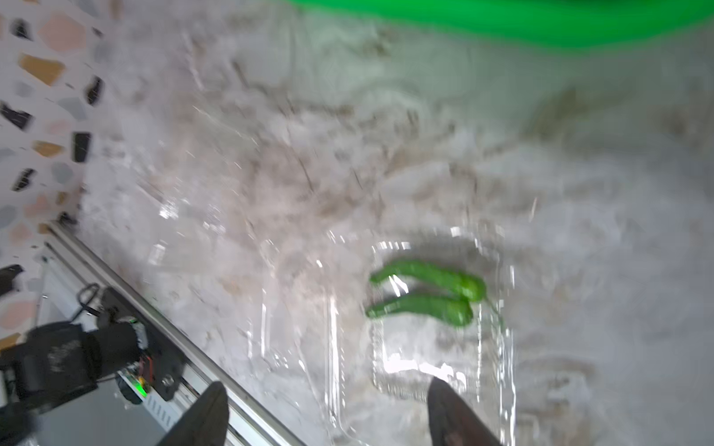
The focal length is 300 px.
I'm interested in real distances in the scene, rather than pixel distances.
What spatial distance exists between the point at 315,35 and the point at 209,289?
1.024ft

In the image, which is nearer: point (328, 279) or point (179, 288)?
point (328, 279)

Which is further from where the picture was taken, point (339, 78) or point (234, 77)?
point (234, 77)

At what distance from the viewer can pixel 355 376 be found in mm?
306

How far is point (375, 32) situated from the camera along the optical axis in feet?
0.976

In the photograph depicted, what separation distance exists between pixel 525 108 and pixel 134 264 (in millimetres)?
531

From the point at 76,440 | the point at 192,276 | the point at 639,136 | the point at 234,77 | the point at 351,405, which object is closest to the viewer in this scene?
the point at 639,136

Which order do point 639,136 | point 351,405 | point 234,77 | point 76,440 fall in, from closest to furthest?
1. point 639,136
2. point 351,405
3. point 234,77
4. point 76,440

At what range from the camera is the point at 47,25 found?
0.428 metres

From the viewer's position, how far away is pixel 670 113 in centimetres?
22.8

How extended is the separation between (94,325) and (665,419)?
659 mm

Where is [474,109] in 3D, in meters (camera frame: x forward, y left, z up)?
(0.268, -0.099, 0.091)

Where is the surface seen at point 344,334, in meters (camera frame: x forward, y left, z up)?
(0.310, 0.014, -0.109)

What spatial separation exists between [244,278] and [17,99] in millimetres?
477

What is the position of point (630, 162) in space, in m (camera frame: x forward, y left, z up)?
(0.234, -0.193, 0.040)

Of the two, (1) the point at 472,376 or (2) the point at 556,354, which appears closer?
(2) the point at 556,354

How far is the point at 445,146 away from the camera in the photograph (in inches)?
10.88

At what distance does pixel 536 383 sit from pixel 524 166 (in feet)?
0.534

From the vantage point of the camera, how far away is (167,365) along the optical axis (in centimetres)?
38.9

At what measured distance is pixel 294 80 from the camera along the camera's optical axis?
329mm

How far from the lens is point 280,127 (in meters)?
0.337

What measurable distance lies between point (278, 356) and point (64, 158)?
543 mm

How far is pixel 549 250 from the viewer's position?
25.1cm
